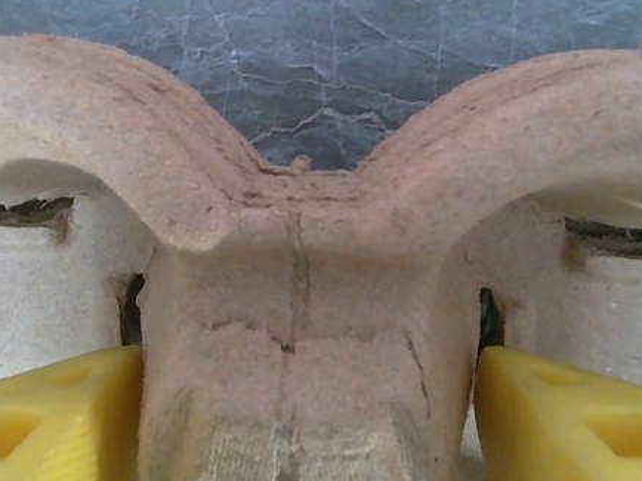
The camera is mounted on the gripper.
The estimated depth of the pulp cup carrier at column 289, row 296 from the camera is 6.8cm.
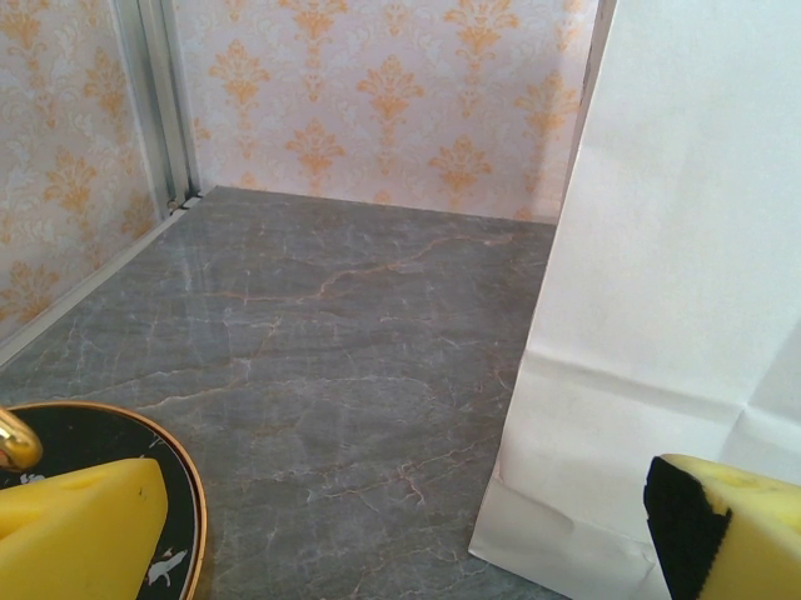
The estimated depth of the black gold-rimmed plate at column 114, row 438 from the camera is 20.6cm.
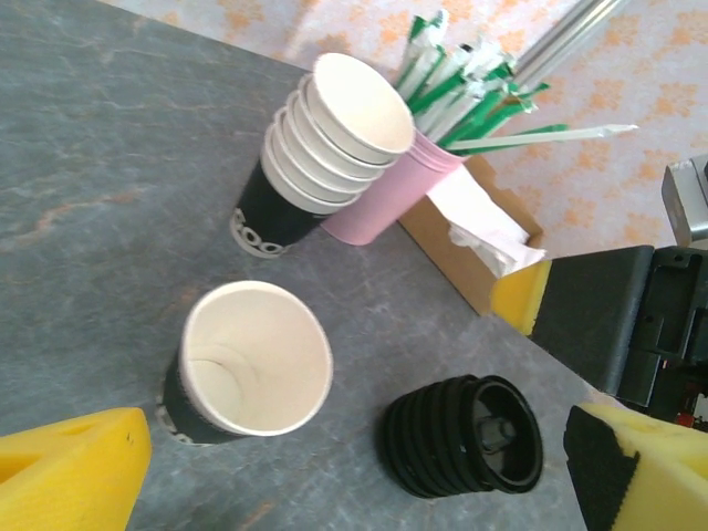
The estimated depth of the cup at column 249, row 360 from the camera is 31.6cm.
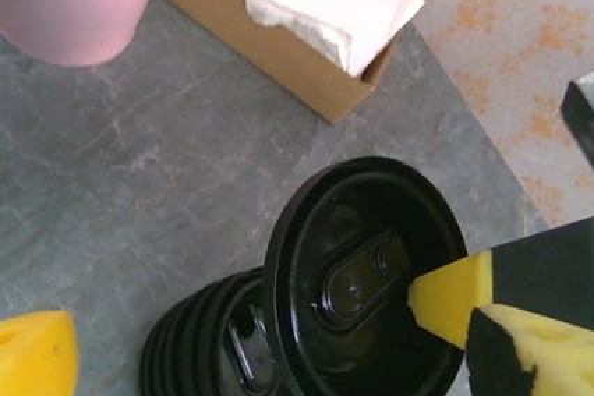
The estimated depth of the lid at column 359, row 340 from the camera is 19.5cm.
